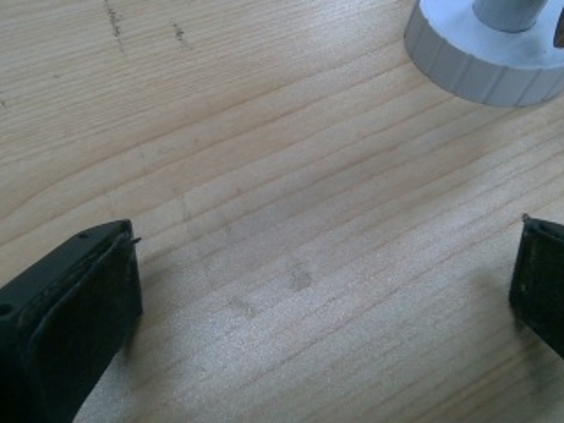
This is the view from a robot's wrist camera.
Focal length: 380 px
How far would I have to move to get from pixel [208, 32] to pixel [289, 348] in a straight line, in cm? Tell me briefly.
Roughly 11.3 centimeters.
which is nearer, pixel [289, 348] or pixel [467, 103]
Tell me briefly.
Pixel [289, 348] is the nearer one.
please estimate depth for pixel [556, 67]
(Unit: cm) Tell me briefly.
About 11.2 centimeters from the camera.
